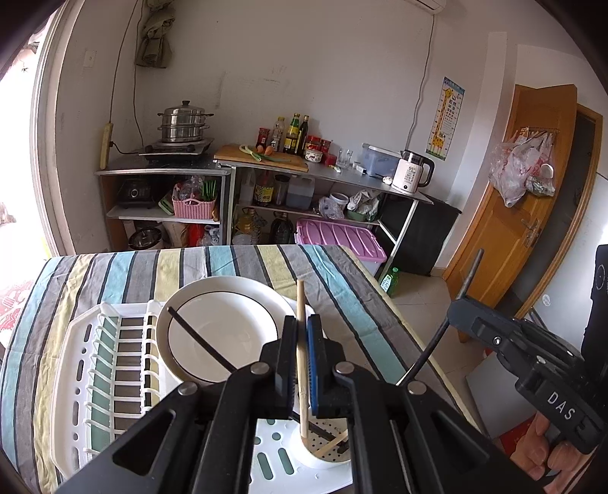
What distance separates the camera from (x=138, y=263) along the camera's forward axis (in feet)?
1.195

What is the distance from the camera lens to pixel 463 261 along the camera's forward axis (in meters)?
1.669

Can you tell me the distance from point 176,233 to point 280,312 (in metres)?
1.303

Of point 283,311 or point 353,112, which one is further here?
point 353,112

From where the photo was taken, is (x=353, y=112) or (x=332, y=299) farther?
(x=353, y=112)

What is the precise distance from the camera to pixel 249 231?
4.401 ft

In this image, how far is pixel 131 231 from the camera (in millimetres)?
1173

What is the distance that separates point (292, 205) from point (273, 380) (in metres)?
1.422

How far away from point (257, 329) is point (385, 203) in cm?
154.7

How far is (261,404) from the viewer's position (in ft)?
0.217

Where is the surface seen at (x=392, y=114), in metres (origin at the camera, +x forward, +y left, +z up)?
(1.276, -0.626, 0.997)

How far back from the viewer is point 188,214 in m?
1.044

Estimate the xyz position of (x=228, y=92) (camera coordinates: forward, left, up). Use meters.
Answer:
(1.084, 0.432, 1.012)

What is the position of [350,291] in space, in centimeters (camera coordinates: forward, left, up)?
(43.6, -9.5, -5.8)

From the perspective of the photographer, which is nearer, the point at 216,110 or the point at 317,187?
the point at 216,110

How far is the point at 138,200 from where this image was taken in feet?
3.333

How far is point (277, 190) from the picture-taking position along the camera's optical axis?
4.584 feet

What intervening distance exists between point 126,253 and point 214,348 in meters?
0.318

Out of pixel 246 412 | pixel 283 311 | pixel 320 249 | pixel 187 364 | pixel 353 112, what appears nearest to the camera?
pixel 246 412

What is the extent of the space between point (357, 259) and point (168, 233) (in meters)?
1.240

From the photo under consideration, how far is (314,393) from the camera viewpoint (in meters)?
0.071

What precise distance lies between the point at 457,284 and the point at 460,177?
91.7 cm

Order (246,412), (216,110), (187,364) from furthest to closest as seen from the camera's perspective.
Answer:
(216,110) → (187,364) → (246,412)
